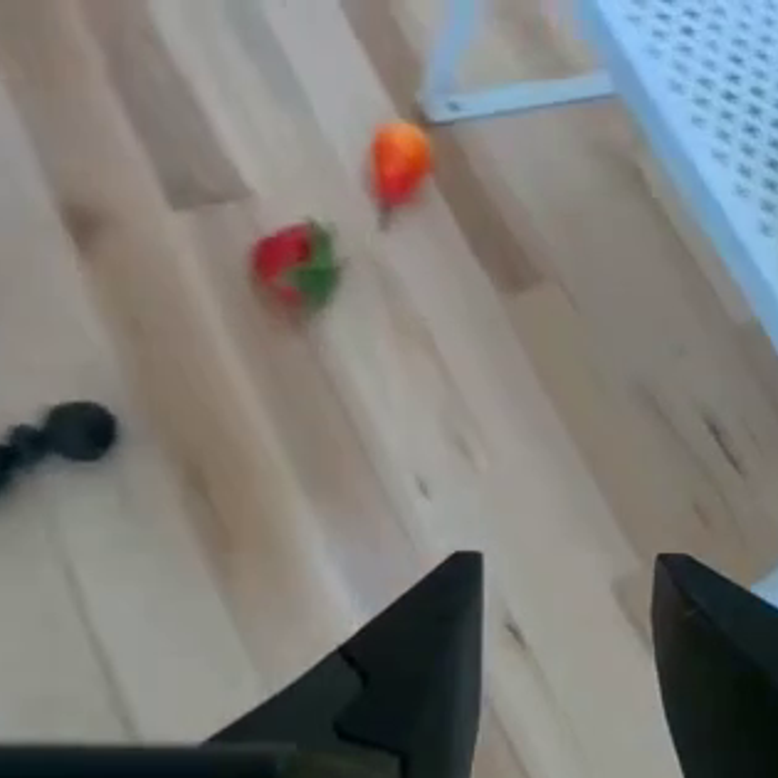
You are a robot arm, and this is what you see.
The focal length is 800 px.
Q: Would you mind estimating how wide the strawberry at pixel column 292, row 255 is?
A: ~3.6 centimeters
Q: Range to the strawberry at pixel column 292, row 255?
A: ~33.8 centimeters
